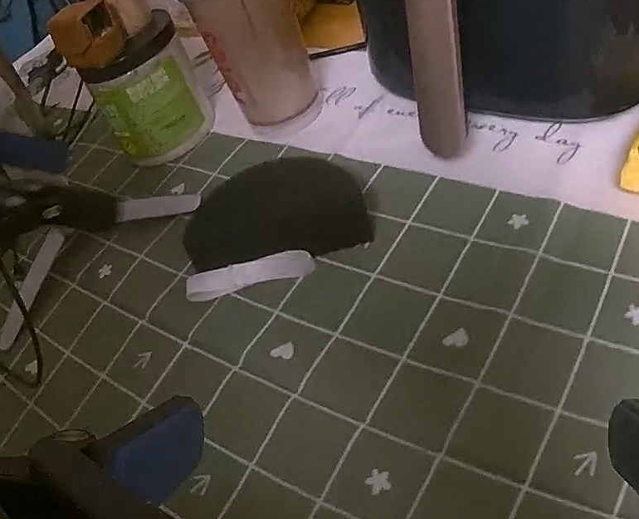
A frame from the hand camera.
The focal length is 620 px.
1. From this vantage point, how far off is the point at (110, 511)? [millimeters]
around 72 millimeters
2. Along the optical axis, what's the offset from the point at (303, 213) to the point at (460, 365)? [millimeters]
around -65 millimeters
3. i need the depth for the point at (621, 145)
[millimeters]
around 414 millimeters
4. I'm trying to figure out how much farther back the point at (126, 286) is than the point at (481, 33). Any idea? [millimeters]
around 67 millimeters
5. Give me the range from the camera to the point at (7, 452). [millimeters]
around 401 millimeters
